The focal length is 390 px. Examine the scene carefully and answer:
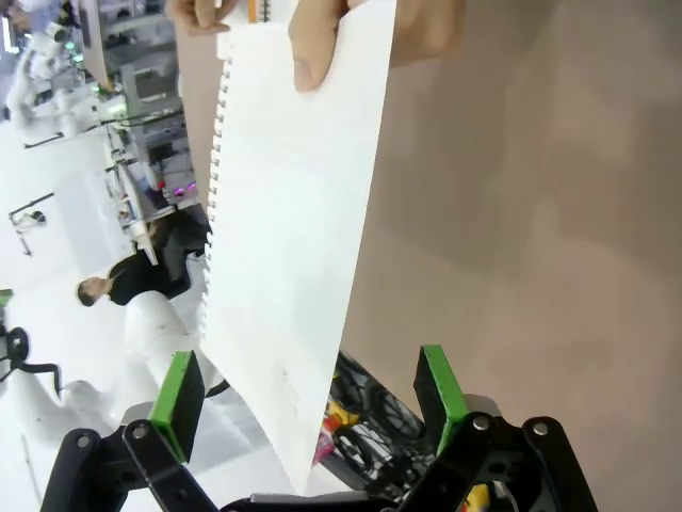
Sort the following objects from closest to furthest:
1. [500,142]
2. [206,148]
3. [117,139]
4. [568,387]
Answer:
[500,142]
[568,387]
[206,148]
[117,139]

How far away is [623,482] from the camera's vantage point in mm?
231

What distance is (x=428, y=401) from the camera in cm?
12.0

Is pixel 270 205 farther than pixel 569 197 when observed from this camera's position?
No

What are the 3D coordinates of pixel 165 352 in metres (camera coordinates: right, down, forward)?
(-0.333, 0.164, 0.665)

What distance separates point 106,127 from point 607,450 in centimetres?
260.3

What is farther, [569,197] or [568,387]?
[568,387]

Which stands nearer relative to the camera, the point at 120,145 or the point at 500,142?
the point at 500,142

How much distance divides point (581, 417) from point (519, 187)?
0.634 feet

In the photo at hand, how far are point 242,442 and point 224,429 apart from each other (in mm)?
90

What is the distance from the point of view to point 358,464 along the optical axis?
95.4 cm

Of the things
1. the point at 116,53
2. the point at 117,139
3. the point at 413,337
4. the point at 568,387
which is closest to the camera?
the point at 568,387

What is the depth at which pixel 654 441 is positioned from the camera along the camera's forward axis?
200 millimetres

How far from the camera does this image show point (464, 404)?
0.105 metres

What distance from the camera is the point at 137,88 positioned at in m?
1.807

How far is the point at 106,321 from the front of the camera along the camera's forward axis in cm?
229.6

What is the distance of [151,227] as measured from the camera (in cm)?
222.9

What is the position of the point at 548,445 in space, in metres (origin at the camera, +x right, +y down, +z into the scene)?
(0.054, 0.047, 0.084)

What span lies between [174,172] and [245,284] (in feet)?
9.385

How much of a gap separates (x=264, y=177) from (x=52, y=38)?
2031 mm

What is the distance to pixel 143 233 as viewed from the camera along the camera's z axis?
208.3 cm

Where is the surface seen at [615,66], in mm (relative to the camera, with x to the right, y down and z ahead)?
(145, -106, 149)

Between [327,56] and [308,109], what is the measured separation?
24 mm
